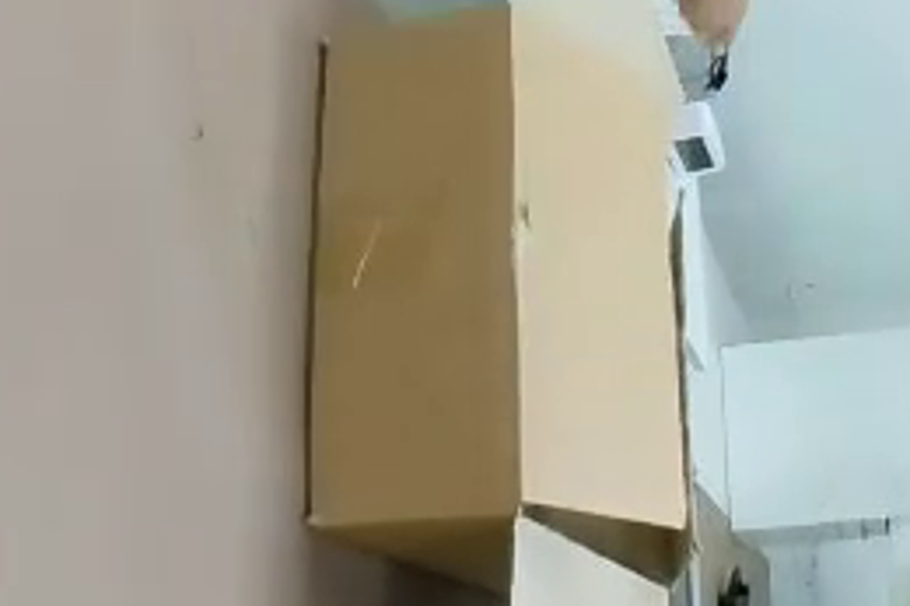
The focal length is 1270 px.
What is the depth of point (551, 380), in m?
0.56
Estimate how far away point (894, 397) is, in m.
2.50
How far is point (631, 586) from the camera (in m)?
0.74
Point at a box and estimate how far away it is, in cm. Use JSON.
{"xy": [491, 288], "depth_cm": 55.4}
